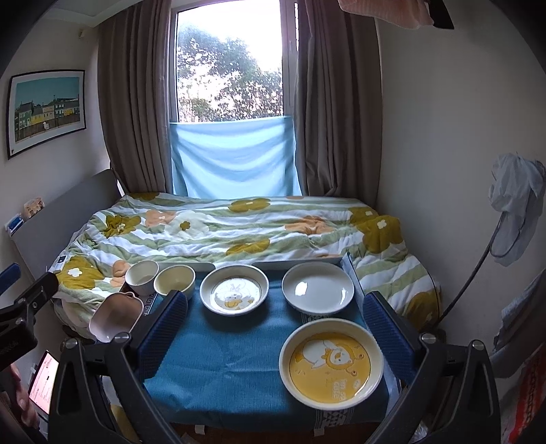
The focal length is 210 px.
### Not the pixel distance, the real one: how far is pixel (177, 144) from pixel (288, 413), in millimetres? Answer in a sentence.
The straight-line distance between pixel (177, 144) and pixel (288, 413) is 1744 mm.

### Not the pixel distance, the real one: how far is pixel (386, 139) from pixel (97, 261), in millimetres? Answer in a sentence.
The straight-line distance between pixel (386, 139) and pixel (97, 261) is 1915 mm.

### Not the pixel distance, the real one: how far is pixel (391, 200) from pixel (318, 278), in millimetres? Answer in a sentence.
The straight-line distance between pixel (391, 200) and pixel (318, 278) is 1044 mm.

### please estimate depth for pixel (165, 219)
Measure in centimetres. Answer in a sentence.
The estimated depth of pixel (165, 219) from the camera is 119 cm.

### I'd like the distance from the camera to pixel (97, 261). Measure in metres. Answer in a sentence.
The distance from the camera to pixel (97, 261) is 0.77 m.

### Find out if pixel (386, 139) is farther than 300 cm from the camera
No

